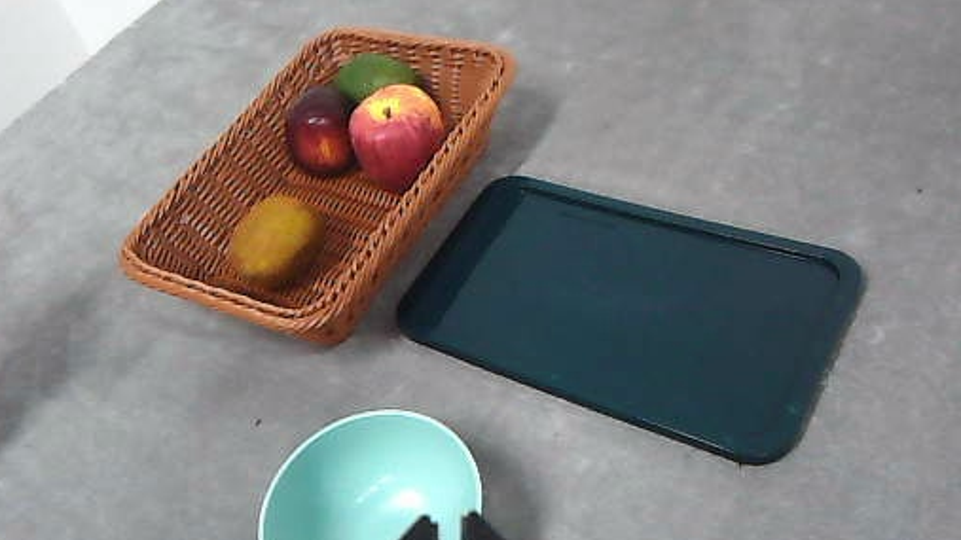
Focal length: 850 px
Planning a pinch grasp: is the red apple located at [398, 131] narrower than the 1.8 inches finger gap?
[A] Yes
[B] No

B

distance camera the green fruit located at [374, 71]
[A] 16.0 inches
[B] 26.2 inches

B

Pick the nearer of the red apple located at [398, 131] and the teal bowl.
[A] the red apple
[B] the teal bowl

B

